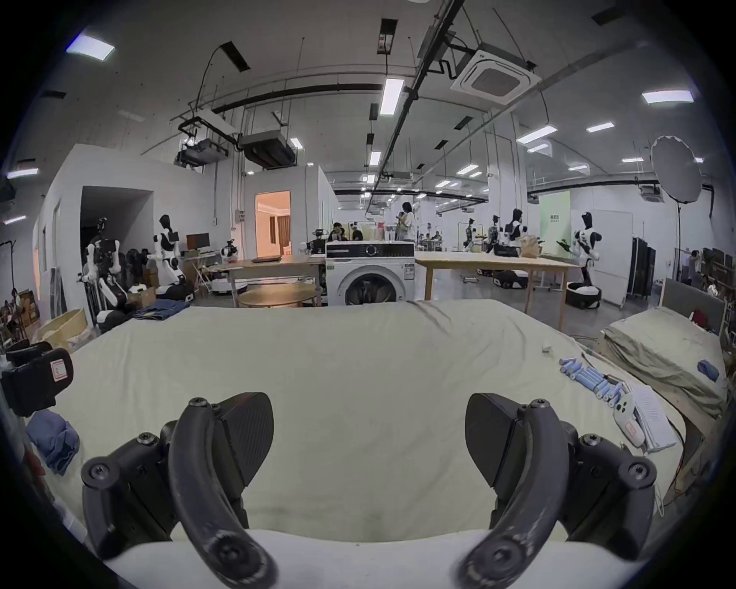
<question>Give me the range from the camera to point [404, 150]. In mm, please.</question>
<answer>7283 mm</answer>
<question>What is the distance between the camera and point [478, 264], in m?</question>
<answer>1.384 m</answer>
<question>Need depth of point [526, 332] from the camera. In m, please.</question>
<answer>0.630 m</answer>
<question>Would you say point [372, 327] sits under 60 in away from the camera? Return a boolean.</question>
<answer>True</answer>
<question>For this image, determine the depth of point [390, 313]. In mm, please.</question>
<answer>874 mm</answer>
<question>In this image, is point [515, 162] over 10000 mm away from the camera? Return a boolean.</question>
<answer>False</answer>
